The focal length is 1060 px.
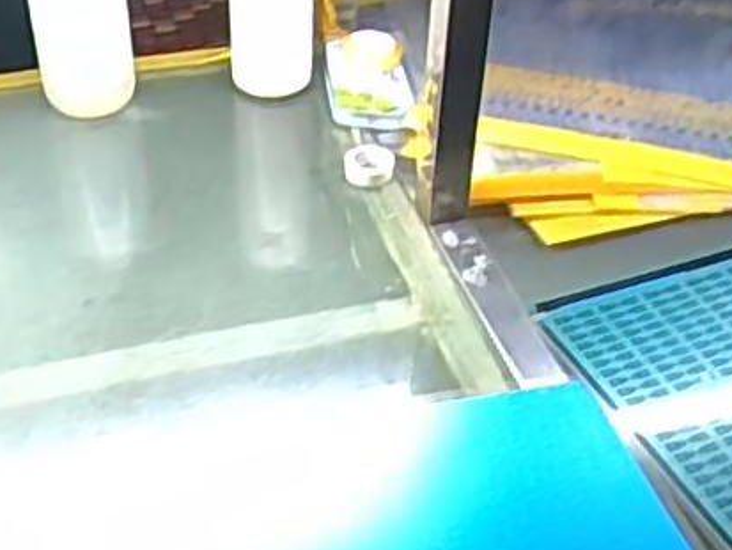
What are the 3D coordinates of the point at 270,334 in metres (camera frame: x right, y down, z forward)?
(-0.058, 0.036, 0.637)

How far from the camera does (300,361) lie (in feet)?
2.044

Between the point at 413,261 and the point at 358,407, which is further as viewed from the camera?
the point at 413,261

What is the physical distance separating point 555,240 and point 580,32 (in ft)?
0.903

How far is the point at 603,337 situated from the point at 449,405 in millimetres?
112

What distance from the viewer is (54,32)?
30.70 inches

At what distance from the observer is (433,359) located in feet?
2.081

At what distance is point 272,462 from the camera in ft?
1.865

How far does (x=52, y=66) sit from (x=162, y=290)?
239 mm

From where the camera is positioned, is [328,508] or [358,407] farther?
[358,407]

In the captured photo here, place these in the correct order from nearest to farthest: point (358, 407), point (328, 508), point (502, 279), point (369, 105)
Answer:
point (328, 508), point (358, 407), point (502, 279), point (369, 105)

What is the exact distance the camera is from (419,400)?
1.977ft

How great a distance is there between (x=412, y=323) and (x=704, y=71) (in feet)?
1.269

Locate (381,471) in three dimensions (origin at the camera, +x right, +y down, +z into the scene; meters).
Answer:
(0.009, 0.105, 0.571)

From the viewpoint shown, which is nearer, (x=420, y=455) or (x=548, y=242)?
(x=420, y=455)

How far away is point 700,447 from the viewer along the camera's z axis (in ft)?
1.931

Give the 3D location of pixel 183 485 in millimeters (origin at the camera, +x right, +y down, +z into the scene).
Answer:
(-96, 111, 553)

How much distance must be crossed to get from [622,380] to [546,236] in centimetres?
13.3

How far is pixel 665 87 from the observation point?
841 mm

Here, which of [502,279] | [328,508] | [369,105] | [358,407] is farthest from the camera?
[369,105]

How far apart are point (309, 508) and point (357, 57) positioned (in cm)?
41.4

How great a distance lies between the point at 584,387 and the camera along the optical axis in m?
0.614

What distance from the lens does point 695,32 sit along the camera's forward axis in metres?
0.923
